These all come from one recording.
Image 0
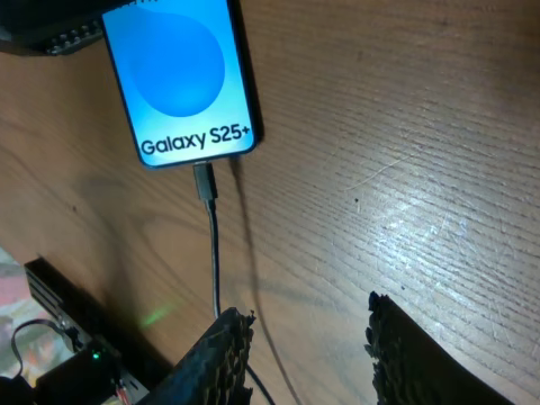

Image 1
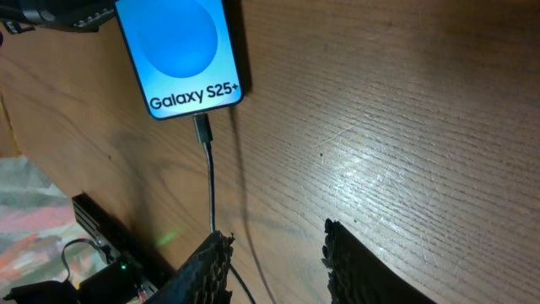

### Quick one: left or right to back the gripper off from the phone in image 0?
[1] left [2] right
[2] right

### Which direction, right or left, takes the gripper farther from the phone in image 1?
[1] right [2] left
[1] right

